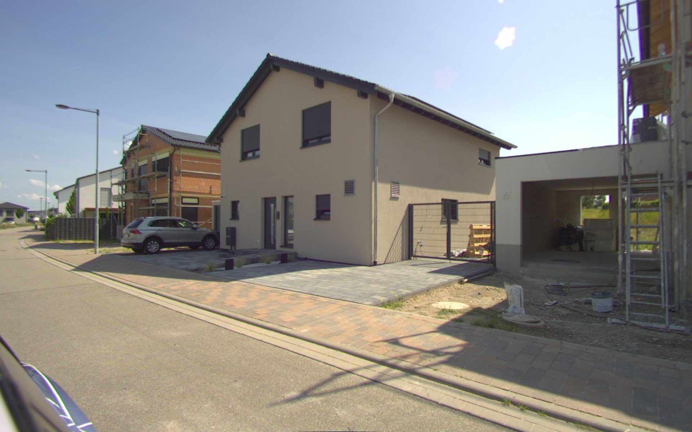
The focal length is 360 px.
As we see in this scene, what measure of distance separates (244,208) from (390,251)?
7.49m

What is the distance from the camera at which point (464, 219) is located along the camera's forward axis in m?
15.5

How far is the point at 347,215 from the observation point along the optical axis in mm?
11639

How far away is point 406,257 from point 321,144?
4.78 meters

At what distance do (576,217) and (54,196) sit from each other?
230ft

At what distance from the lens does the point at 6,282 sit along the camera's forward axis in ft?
29.7

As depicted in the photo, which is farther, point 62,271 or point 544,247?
point 544,247

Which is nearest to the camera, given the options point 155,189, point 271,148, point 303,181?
point 303,181

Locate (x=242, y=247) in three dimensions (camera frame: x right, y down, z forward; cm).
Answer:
(-442, 142, 1609)

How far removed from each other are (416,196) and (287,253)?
500 centimetres

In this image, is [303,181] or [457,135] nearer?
[303,181]

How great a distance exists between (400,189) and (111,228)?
2925cm

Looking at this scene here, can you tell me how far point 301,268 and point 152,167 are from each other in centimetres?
1858

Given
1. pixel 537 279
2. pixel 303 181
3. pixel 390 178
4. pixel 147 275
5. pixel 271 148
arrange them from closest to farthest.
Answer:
pixel 537 279, pixel 147 275, pixel 390 178, pixel 303 181, pixel 271 148

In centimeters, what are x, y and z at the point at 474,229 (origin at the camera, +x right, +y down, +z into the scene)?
(493, 52, 1325)

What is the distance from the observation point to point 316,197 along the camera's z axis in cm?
1274

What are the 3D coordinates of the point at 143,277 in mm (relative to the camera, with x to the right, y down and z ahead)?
(-5031, 1549, 9192)

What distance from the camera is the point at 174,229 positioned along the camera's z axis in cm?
1668

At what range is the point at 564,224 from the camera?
16.0 metres

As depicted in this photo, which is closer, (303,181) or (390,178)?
(390,178)

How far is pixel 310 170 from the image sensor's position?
12894 mm

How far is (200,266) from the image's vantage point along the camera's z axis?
11.0m

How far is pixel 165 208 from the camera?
21.3 m
